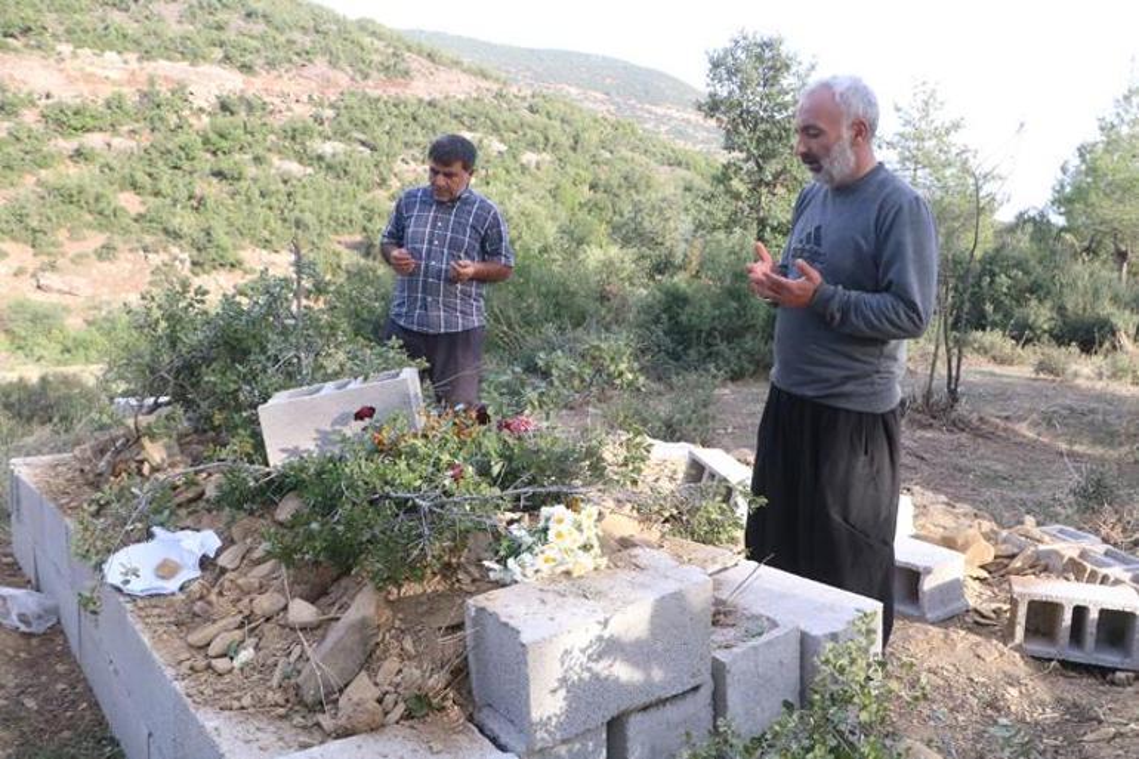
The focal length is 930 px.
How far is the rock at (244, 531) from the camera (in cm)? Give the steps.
Edges: (230, 529), (262, 529)
Actual size ≈ 10.1 cm
Size in pixels = 262 - 230 = 32 px
Depth = focal length * actual size / size in pixels = 930 * 10.1 / 32 = 293.5 cm
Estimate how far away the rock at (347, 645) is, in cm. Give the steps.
Edges: (383, 598), (302, 701)
Actual size ≈ 30.7 cm
Size in pixels = sqrt((383 - 302)^2 + (701 - 598)^2) = 131 px
Depth = focal length * actual size / size in pixels = 930 * 30.7 / 131 = 217.9 cm
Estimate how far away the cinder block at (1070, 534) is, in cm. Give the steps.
Edges: (1039, 531), (1101, 538)
Actual size ≈ 28.6 cm
Size in pixels = sqrt((1101 - 1039)^2 + (538 - 531)^2) = 62 px
Depth = focal length * actual size / size in pixels = 930 * 28.6 / 62 = 429.0 cm
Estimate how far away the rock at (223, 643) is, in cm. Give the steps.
Edges: (210, 658), (240, 628)
Actual size ≈ 10.6 cm
Size in pixels = sqrt((240 - 210)^2 + (658 - 628)^2) = 42 px
Depth = focal length * actual size / size in pixels = 930 * 10.6 / 42 = 234.7 cm
